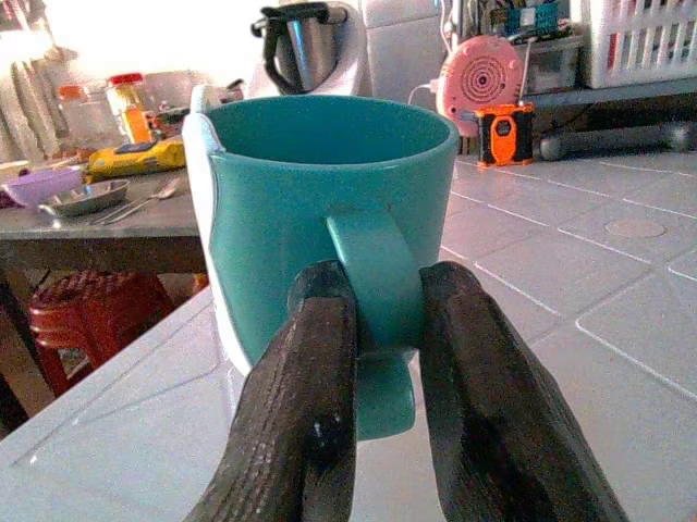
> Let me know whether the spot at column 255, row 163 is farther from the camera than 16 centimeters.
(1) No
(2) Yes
(1)
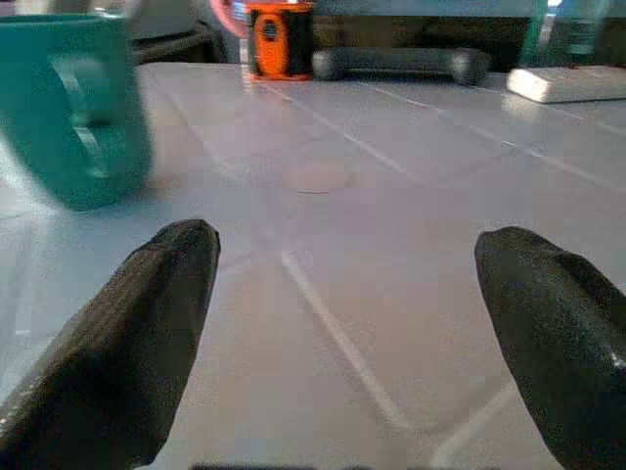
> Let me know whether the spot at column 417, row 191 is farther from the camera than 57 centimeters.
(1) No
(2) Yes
(1)
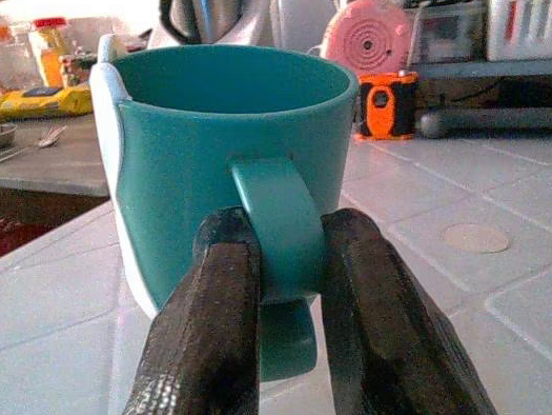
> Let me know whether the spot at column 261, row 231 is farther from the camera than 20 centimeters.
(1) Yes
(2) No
(2)
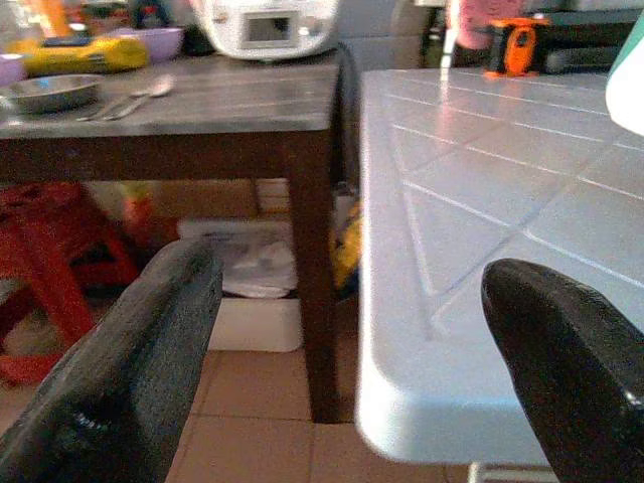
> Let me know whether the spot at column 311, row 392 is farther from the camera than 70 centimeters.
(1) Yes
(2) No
(1)
